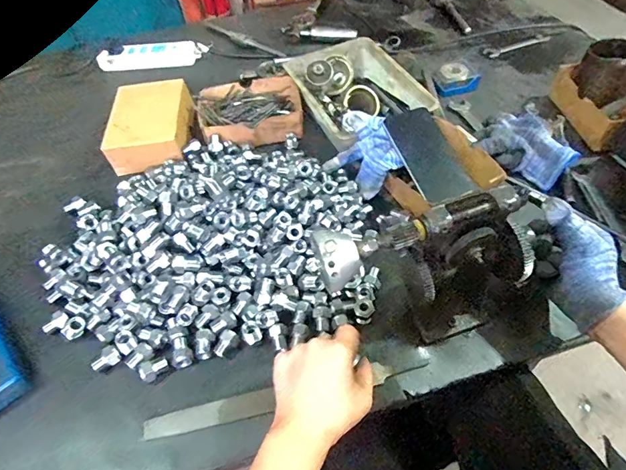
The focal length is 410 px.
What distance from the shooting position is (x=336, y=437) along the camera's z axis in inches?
13.26

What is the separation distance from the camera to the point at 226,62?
889mm

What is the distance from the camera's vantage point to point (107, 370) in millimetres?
453

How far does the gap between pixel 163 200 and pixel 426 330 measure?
0.35 meters

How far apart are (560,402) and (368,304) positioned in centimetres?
83.5

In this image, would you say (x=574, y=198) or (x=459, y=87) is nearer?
(x=574, y=198)

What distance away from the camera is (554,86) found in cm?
71.0

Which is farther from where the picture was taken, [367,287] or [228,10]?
[228,10]

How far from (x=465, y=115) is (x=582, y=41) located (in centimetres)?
34.5

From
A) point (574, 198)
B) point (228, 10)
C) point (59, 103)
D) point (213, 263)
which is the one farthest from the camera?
point (228, 10)

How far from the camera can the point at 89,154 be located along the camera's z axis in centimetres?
73.1

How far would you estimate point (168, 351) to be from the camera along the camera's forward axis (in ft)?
1.50

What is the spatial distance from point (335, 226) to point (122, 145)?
1.201ft

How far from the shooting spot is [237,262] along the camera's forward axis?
1.711 feet

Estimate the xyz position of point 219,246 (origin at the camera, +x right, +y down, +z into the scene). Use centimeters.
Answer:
(-11.7, 1.4, 51.2)

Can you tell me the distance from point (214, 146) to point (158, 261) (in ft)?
0.82

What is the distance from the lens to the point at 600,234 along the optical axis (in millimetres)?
417

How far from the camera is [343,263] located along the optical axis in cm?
32.5

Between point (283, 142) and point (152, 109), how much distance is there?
0.22 meters

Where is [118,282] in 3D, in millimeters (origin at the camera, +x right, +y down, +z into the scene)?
(-230, 56, 482)

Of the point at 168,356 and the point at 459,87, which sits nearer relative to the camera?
the point at 168,356

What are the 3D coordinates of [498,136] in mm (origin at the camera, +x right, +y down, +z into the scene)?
(283, -150, 622)

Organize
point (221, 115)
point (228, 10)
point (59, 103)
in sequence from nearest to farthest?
point (221, 115) < point (59, 103) < point (228, 10)
